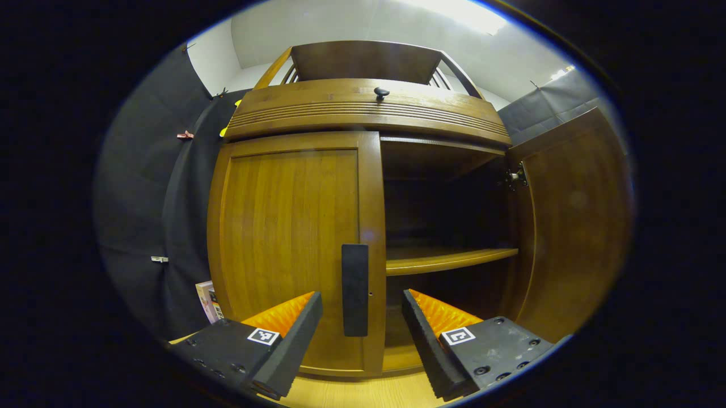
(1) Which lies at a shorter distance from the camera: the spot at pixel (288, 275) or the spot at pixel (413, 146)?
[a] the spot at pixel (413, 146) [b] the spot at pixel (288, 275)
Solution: b
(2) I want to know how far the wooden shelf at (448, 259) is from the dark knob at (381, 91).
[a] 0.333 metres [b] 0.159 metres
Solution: a
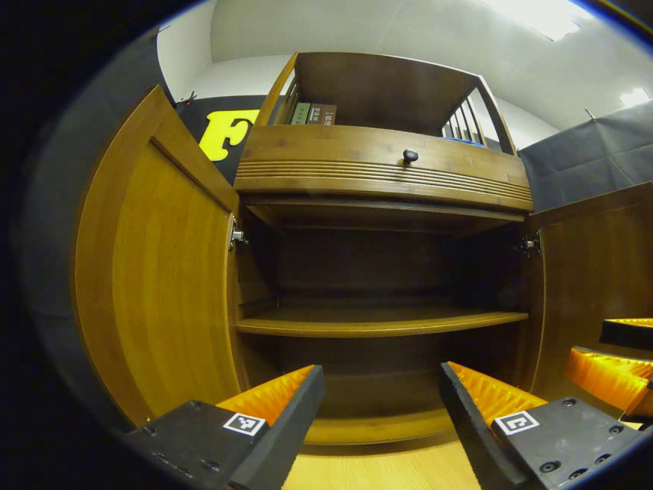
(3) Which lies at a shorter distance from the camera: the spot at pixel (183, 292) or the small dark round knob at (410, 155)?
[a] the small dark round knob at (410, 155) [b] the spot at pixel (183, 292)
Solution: b
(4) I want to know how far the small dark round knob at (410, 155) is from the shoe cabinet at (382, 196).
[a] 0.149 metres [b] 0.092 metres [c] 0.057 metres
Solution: b
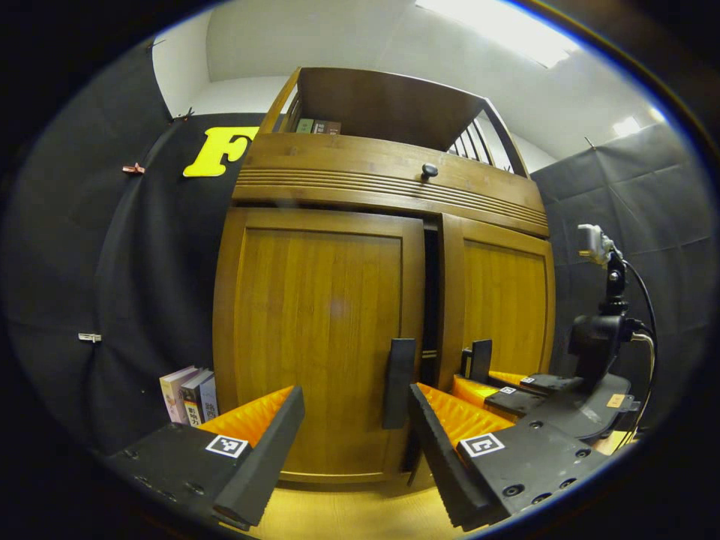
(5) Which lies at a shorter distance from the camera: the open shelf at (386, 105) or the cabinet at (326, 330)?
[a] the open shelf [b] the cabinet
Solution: b
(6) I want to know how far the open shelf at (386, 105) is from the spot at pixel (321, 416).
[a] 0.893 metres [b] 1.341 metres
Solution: a
